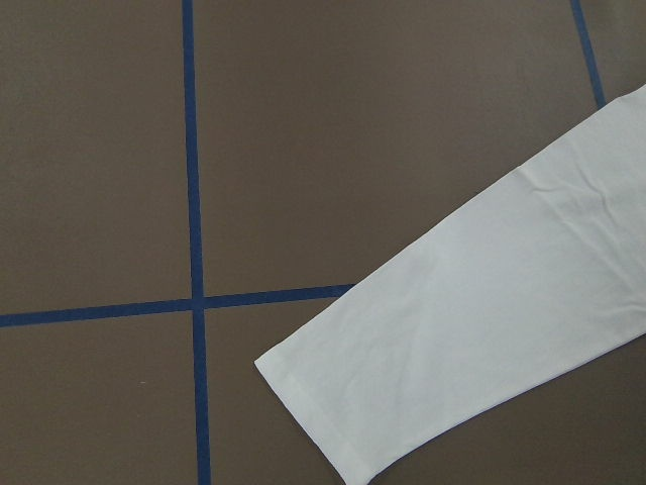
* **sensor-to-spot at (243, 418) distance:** 15.0 inches
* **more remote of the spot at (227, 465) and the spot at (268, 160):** the spot at (268, 160)
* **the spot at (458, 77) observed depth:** 18.2 inches
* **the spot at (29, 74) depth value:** 17.1 inches
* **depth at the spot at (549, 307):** 16.3 inches
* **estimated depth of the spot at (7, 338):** 15.1 inches
